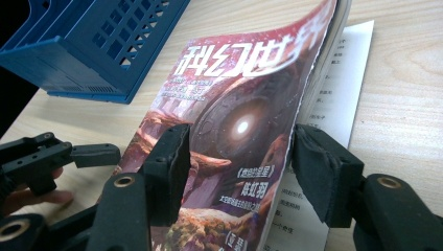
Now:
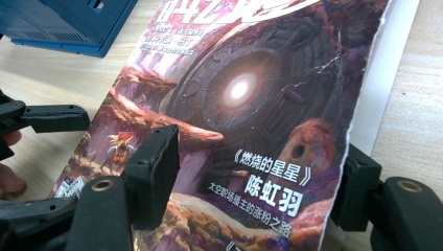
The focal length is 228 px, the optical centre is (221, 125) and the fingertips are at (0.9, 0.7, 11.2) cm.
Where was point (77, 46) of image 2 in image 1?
[107, 96]
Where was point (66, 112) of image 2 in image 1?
[103, 149]
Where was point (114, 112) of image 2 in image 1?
[141, 148]
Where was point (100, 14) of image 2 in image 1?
[128, 70]
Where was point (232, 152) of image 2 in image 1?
[236, 171]
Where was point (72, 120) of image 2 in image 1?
[107, 156]
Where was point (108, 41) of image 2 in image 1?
[133, 90]
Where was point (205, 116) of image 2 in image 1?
[218, 149]
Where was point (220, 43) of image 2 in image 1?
[227, 92]
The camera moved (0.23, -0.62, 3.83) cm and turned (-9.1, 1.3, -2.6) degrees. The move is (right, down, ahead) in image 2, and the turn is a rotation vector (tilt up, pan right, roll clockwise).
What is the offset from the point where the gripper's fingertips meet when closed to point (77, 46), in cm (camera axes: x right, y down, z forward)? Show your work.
In image 1: (107, 96)
Lens distortion: small
Without the rotation = (107, 96) rotated by (9.1, -1.3, 2.6) degrees = (99, 52)
Parallax in x = 99 - 77 = 22 px
Pixels from centre = 99 - 221 = -122 px
Depth = (focal length * move right - pixels from centre * move ahead) / parallax = (228 * 0.23 - (-122) * 3.83) / 22 = (52.44 - (-467.26)) / 22 = 519.7 / 22 = 23.6 cm
Right of the camera = (x - centre x) * depth / focal length = (77 - 221) * 23.6 / 228 = -14.9 cm
Down from the camera = (y - centre y) * depth / focal length = (46 - 125) * 23.6 / 228 = -8.2 cm
Offset = (right, down, depth) - fingertips = (-14.9, -8.2, 23.6) - (0.9, 0.7, 11.2) = (-15.8, -8.9, 12.4) cm
Would closing now pinch that exact spot? no
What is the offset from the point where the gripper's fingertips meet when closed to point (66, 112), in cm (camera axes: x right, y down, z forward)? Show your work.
In image 1: (103, 149)
Lens distortion: small
Without the rotation = (103, 149) rotated by (9.1, -1.3, 2.6) degrees = (96, 107)
Parallax in x = 96 - 66 = 30 px
Pixels from centre = 96 - 221 = -125 px
Depth = (focal length * move right - pixels from centre * move ahead) / parallax = (228 * 0.23 - (-125) * 3.83) / 30 = (52.44 - (-478.75)) / 30 = 531.19 / 30 = 17.7 cm
Right of the camera = (x - centre x) * depth / focal length = (66 - 221) * 17.7 / 228 = -12.0 cm
Down from the camera = (y - centre y) * depth / focal length = (112 - 125) * 17.7 / 228 = -1.0 cm
Offset = (right, down, depth) - fingertips = (-12.0, -1.0, 17.7) - (0.9, 0.7, 11.2) = (-12.9, -1.7, 6.5) cm
Would closing now pinch that exact spot? no
